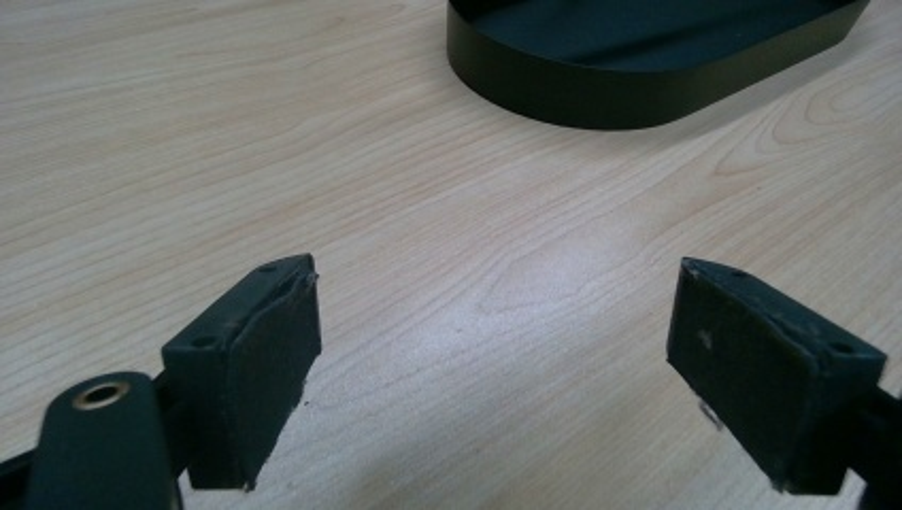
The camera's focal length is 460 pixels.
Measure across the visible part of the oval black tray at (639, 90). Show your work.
Physical size ≈ 19.3 cm
Edges: (449, 64), (792, 64)
Apparent size = 792 - 449 = 343 px
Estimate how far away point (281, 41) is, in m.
0.27
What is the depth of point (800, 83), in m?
0.25
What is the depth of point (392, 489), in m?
0.12
